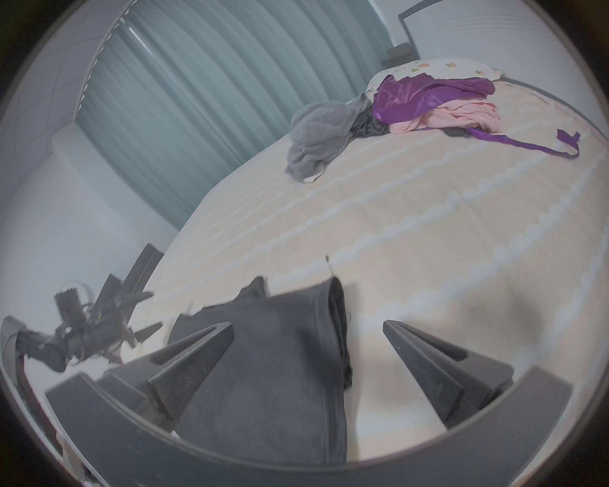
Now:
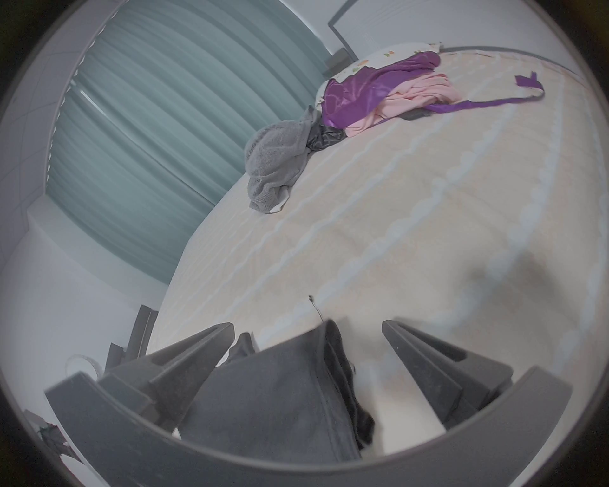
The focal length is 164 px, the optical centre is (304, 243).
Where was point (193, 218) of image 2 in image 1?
[218, 171]
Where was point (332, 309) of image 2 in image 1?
[343, 270]
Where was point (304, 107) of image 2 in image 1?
[355, 90]
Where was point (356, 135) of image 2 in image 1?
[399, 134]
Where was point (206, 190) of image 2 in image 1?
[237, 146]
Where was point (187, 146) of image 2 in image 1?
[228, 100]
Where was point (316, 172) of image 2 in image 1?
[353, 157]
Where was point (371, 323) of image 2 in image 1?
[371, 286]
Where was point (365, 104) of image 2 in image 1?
[414, 109]
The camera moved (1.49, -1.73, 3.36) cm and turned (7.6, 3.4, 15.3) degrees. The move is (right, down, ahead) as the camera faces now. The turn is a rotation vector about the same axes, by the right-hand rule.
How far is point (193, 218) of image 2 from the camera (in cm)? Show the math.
In image 1: (218, 171)
Lens distortion: too large to triangulate
Depth by eye ≈ 149.7 cm
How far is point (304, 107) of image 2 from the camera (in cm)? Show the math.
In image 1: (355, 90)
Lens distortion: too large to triangulate
Depth by eye ≈ 113.1 cm
